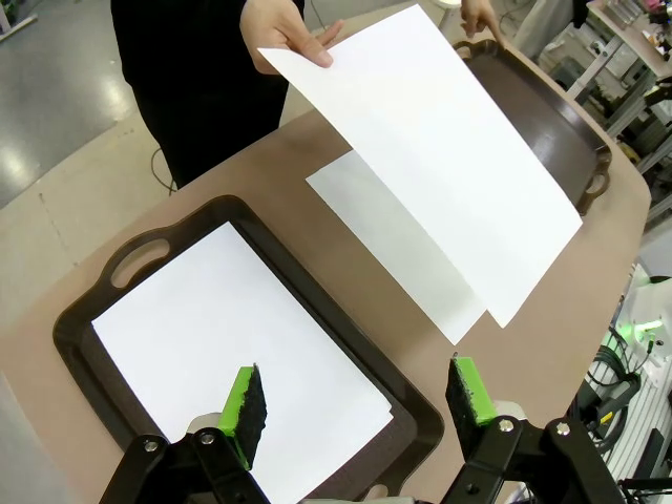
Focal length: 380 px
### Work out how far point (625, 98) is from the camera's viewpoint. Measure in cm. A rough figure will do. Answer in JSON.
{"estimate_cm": 199}

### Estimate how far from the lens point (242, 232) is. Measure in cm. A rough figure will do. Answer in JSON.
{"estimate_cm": 45}

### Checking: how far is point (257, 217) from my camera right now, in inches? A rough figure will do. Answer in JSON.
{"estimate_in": 17}

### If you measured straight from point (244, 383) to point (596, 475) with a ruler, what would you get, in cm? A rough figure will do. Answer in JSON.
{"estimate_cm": 11}

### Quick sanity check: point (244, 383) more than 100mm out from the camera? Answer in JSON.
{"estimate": true}

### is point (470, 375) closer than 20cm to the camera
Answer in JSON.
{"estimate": true}

